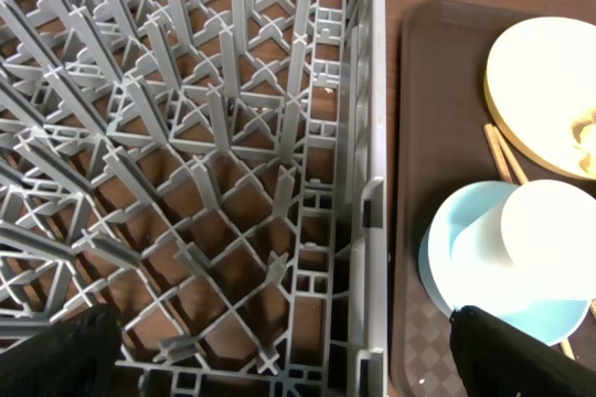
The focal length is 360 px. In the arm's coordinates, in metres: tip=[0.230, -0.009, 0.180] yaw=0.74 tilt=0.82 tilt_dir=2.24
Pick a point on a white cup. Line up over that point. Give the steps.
White cup: pixel (560, 238)
Where the gripper would land: (260, 330)
Offset right in the picture ≈ 0.176 m
Offset up in the picture ≈ 0.053 m
Picture right, in the arm's axes = (cos(yaw), sin(yaw)) = (cos(0.74), sin(0.74)) = (0.738, 0.674)
Picture up, in the arm's axes = (-sin(yaw), cos(yaw)) = (-0.674, 0.738)
Move = offset right × picture right + offset up × picture up = 0.176 × (0.738, 0.674) + 0.053 × (-0.674, 0.738) = (0.094, 0.158) m
New position = tip + move = (0.230, -0.009) + (0.094, 0.158) = (0.324, 0.149) m
Length of the move = √(0.094² + 0.158²) = 0.184 m
Lined up before the move (within 0.02 m)? 0.184 ≥ 0.02, so no
